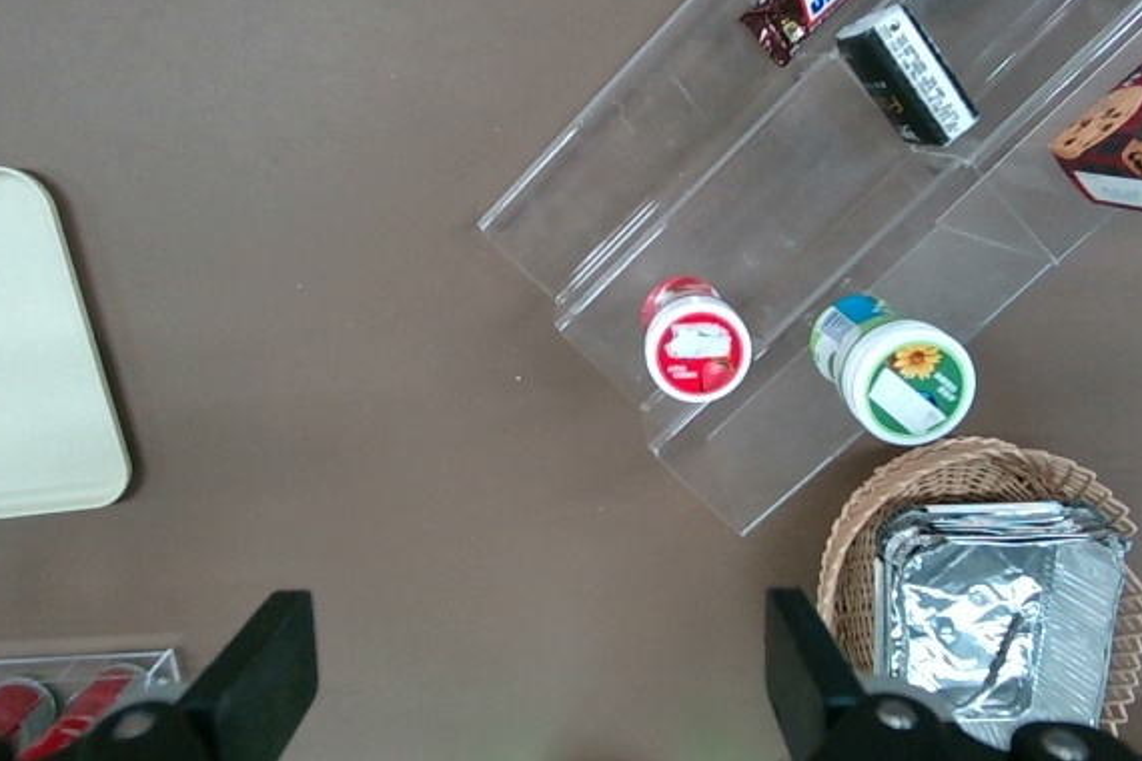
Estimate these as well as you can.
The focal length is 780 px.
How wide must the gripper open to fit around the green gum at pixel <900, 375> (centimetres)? 5.1 cm
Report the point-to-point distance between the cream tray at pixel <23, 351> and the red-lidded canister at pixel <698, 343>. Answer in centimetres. 52.1 cm
